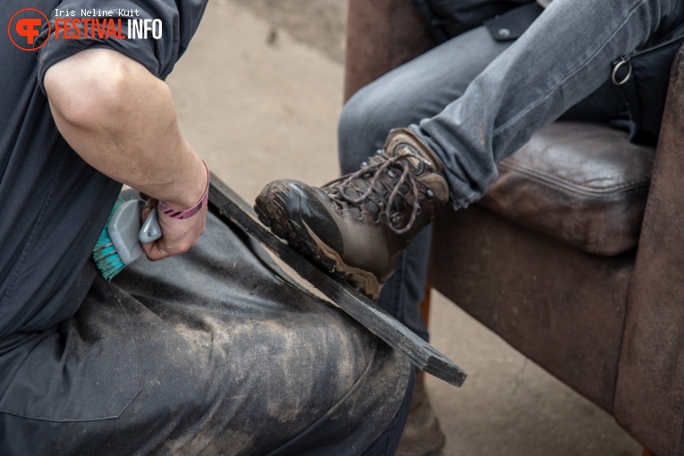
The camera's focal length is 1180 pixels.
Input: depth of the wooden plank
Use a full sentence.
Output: From the look of it, the wooden plank is 1.67 meters from the camera.
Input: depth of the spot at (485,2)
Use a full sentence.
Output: From the look of it, the spot at (485,2) is 2.13 meters from the camera.
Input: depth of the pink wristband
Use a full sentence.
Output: From the look of it, the pink wristband is 1.58 meters from the camera.
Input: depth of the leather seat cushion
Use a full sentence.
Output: From the look of it, the leather seat cushion is 1.85 meters from the camera.
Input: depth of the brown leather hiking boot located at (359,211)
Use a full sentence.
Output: From the look of it, the brown leather hiking boot located at (359,211) is 1.74 meters from the camera.
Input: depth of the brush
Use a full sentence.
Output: From the look of it, the brush is 1.63 meters from the camera.
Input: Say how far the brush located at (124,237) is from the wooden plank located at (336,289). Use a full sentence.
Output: The brush located at (124,237) and the wooden plank located at (336,289) are 0.30 meters apart.
